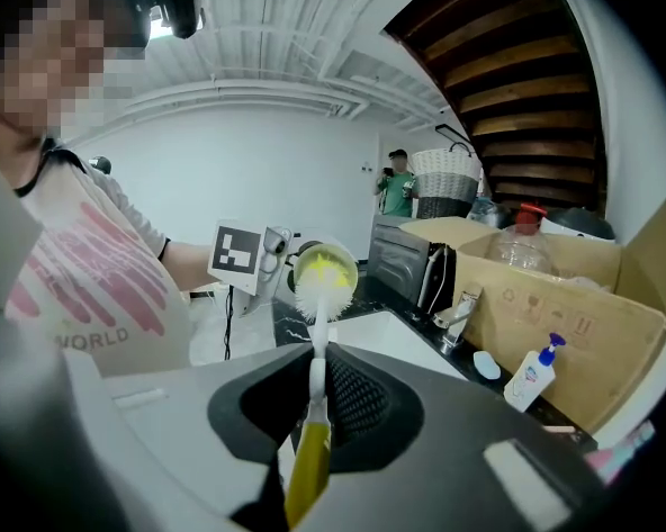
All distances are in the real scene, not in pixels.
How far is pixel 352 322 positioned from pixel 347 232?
1.97m

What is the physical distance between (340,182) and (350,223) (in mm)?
577

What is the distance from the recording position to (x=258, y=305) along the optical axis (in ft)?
6.29

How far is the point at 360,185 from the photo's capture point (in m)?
2.23

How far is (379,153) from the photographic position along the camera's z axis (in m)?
2.15

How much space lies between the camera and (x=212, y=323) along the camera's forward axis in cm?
155.7

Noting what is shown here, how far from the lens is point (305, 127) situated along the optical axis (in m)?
1.75

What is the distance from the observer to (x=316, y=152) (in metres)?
1.91

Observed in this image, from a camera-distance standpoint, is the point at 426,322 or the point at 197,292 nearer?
the point at 426,322

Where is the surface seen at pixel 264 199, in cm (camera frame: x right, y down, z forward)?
(-83.3, -81.7, 190.0)

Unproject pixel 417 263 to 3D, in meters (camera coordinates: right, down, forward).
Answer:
(0.434, -0.010, 0.821)

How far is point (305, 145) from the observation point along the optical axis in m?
1.83

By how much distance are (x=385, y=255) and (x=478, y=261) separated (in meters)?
0.69

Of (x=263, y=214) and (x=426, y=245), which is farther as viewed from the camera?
(x=263, y=214)

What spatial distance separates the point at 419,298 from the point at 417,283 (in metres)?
0.08

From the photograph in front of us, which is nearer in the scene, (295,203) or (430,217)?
(430,217)

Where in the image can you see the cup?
(347, 261)

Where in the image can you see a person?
(396, 185)

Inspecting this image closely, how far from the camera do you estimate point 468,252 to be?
18.84 inches
